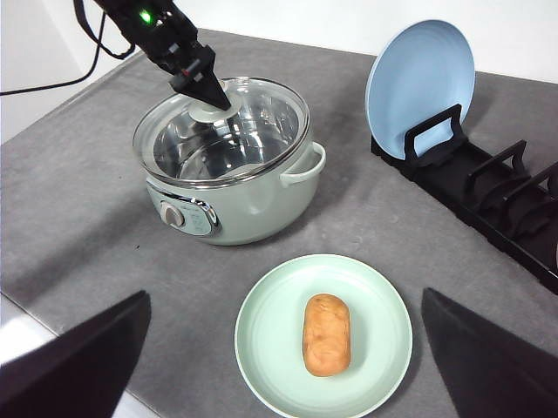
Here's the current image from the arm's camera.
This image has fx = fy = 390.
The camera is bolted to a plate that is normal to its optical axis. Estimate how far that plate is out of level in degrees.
42°
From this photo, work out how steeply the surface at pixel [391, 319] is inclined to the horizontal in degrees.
24°
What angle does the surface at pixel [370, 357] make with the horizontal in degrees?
2°
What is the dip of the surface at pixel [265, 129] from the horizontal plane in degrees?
66°
